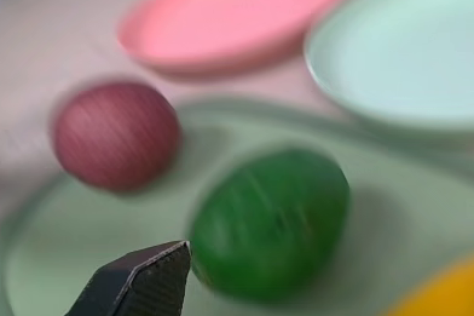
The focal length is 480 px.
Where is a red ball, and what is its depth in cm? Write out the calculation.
Position in the image: (115, 130)
Opposite edges: (52, 136), (180, 136)
Size in pixels = 180 - 52 = 128 px
Actual size ≈ 6.1 cm
Depth = focal length × actual size / size in pixels = 480 × 6.1 / 128 = 22.9 cm
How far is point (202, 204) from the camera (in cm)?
17.9
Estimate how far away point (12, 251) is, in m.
0.254
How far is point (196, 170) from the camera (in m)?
0.269
